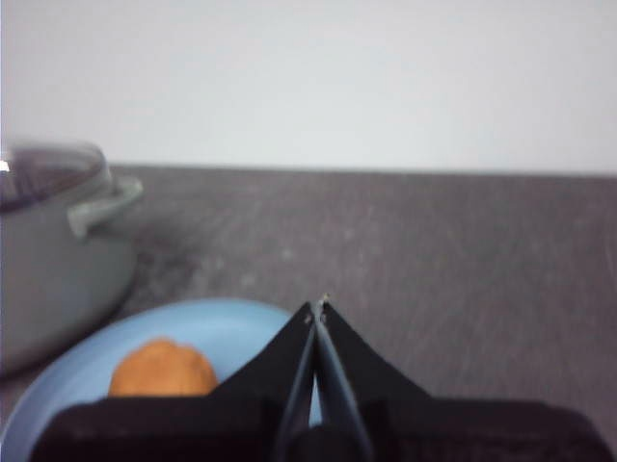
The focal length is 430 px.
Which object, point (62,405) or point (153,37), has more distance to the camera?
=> Point (153,37).
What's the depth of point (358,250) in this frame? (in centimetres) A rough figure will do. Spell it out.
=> Fifty centimetres.
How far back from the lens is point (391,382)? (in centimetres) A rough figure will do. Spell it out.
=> Nine centimetres.
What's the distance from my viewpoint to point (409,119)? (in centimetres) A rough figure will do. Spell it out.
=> Seventy-four centimetres.
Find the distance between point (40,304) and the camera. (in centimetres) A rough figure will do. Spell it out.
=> Thirty-one centimetres.
